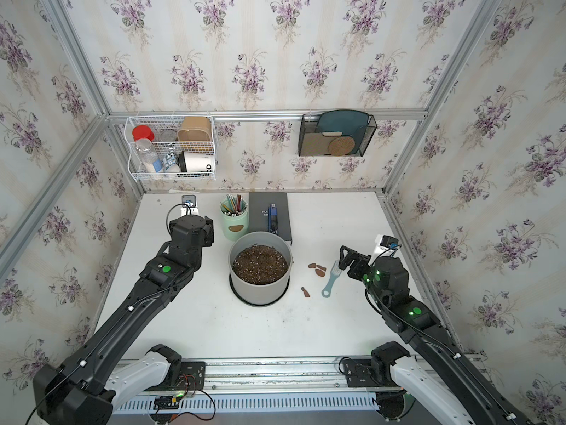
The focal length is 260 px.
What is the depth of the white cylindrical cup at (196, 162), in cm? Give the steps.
Opposite edges: (177, 162), (215, 162)
Physical size ≈ 13.7 cm
Apparent size = 215 − 177 = 38 px
Distance from the camera = focal length × physical size ÷ apparent size = 260 × 13.7 ÷ 38 = 93.7 cm
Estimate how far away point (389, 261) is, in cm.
58.9
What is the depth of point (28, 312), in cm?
65.6
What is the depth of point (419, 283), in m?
0.96
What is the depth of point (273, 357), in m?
0.78
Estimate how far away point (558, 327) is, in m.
0.61
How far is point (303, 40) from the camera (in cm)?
82.0
